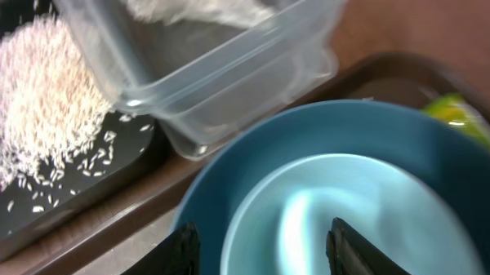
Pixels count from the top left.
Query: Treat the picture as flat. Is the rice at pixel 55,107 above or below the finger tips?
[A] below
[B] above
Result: B
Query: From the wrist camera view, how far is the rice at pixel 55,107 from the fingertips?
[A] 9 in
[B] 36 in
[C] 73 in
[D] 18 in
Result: A
